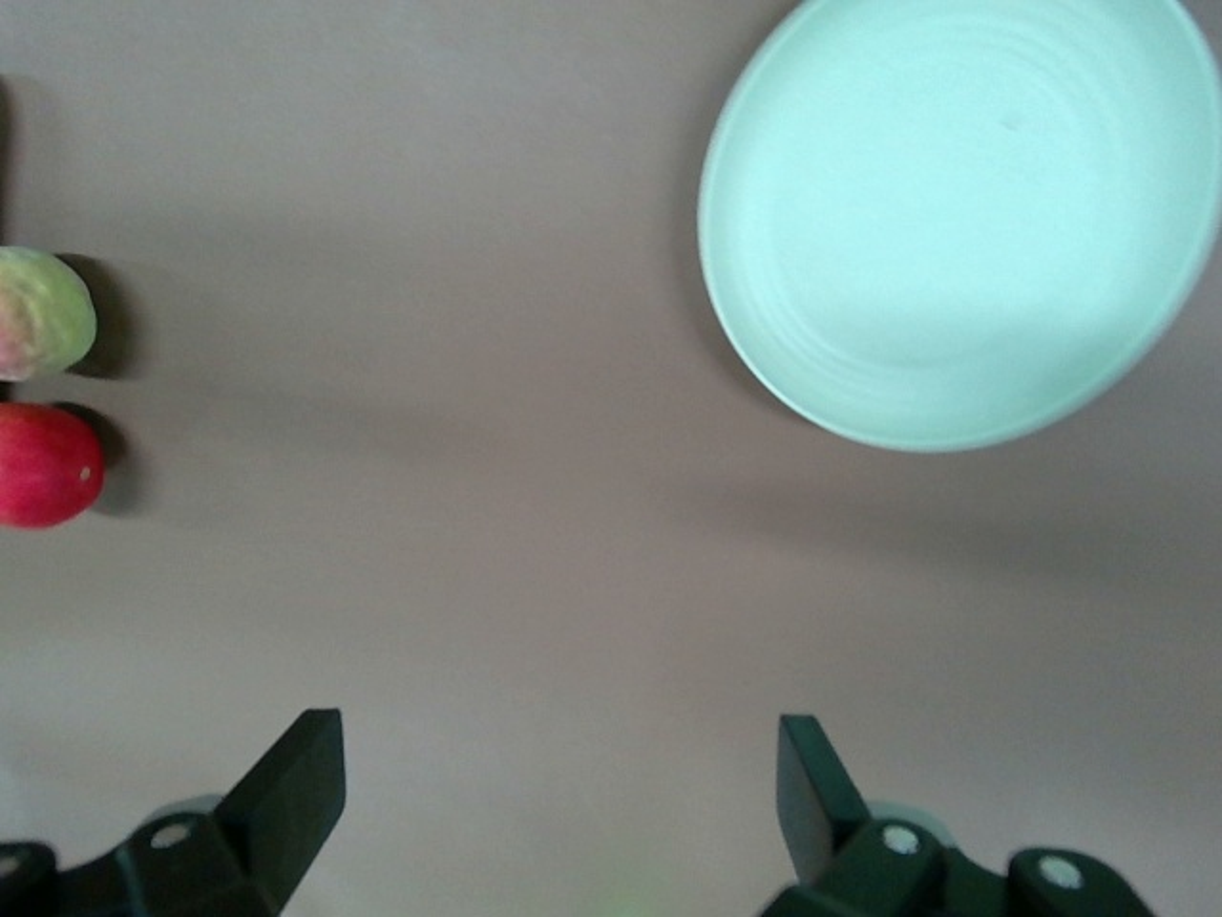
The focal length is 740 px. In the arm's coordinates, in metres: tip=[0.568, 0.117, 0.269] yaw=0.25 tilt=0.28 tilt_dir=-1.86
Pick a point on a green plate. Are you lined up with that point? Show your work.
Green plate: pixel (961, 195)
Spot straight below the gripper: (662, 400)
Gap right in the image ≈ 0.143 m
Gap up in the image ≈ 0.107 m
Image right, in the arm's axes = (cos(yaw), sin(yaw)) = (cos(0.25), sin(0.25)) = (0.969, 0.247)
Image up, in the arm's axes = (-sin(yaw), cos(yaw)) = (-0.247, 0.969)
Move = gap right × image right + gap up × image up = 0.143 × (0.969, 0.247) + 0.107 × (-0.247, 0.969) = (0.112, 0.139) m
New position = tip + move = (0.568, 0.117) + (0.112, 0.139) = (0.680, 0.256) m
Distance to move = √(0.112² + 0.139²) = 0.179 m
Lined up (within 0.02 m)? 0.179 ≥ 0.02, so no
